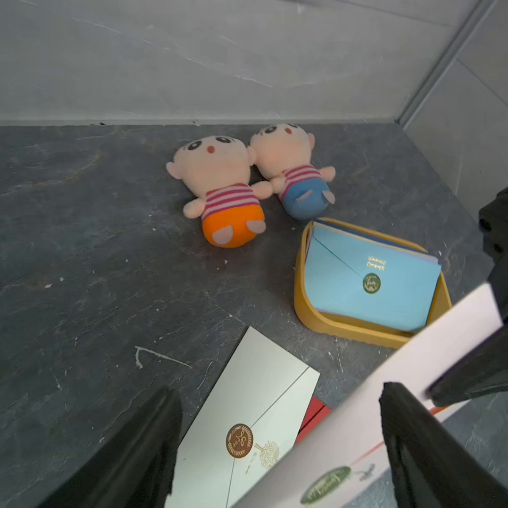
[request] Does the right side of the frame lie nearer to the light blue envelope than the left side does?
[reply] Yes.
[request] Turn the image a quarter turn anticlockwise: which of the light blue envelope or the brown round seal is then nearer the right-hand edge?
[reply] The brown round seal.
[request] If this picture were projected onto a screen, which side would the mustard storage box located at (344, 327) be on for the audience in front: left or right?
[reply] Right.
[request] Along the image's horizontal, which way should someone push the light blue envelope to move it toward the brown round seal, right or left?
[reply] Left.
